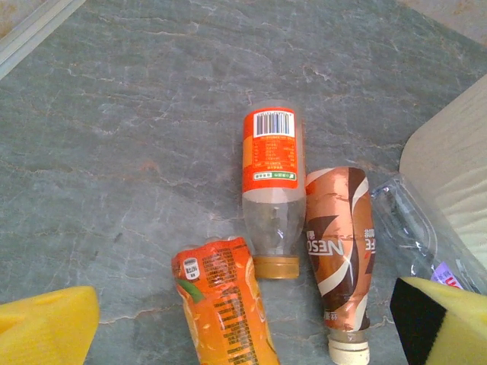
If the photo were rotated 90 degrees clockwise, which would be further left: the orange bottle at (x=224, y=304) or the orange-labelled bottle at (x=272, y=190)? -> the orange bottle
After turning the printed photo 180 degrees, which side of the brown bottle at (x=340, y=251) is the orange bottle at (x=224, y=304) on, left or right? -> right
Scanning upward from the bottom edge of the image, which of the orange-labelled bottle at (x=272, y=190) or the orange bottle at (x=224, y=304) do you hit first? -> the orange bottle
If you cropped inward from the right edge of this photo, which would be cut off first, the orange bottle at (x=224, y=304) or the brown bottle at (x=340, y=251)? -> the brown bottle
